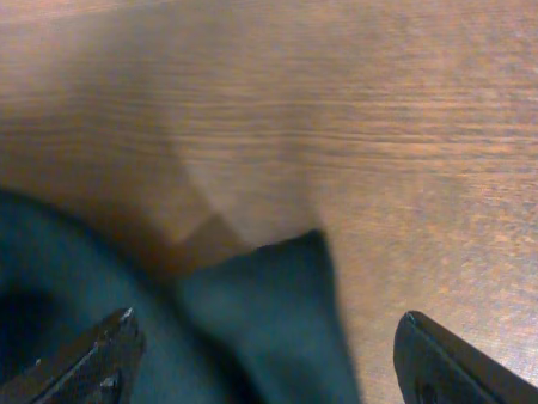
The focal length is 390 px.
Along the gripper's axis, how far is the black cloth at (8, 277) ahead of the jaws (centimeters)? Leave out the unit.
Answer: 10.5
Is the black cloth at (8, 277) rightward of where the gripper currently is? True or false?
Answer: false
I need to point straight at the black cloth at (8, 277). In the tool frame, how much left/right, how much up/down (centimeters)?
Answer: left: 14.8, then down: 6.7
